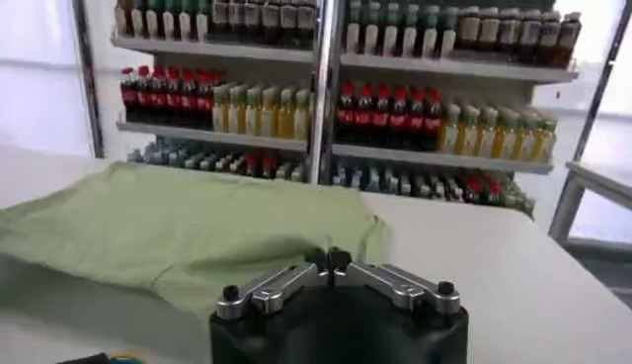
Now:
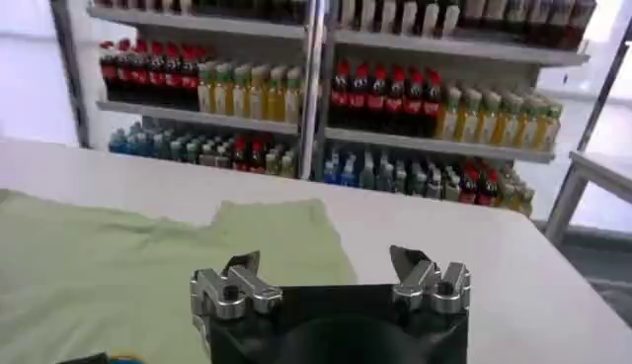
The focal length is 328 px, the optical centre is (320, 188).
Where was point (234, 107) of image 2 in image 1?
[246, 126]
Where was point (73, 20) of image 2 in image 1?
[94, 49]
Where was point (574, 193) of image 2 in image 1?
[573, 201]
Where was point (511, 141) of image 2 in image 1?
[509, 154]
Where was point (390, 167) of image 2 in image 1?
[395, 180]
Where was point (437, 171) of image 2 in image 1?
[440, 183]
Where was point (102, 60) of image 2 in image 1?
[122, 85]
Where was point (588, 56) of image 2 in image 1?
[577, 74]
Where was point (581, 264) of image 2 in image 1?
hidden
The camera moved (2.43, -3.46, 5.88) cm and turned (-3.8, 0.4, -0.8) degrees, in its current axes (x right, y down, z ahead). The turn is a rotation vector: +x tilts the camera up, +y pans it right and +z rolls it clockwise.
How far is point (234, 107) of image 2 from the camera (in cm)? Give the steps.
Match in image 1: (246, 126)
Lens distortion: small
With the camera's turn undone = (246, 126) rotated by (3.8, -0.4, 0.8) degrees = (243, 102)
Parallax in x = 243 − 234 = 9 px, too small to triangulate
Depth by eye ≈ 134.0 cm
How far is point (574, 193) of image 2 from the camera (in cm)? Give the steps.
Match in image 1: (573, 201)
Lens distortion: small
With the camera's turn undone = (573, 201) rotated by (3.8, -0.4, 0.8) degrees = (569, 183)
Parallax in y = 183 − 193 = -10 px
Pixels from centre = 183 − 188 = -5 px
Depth = (focal length × move down − pixels from centre × move ahead) / parallax = (328 × (-3.46) − (-5) × 5.88) / (-10) = (-1134.88 − (-29.4)) / (-10) = -1105.48 / (-10) = 110.5 cm
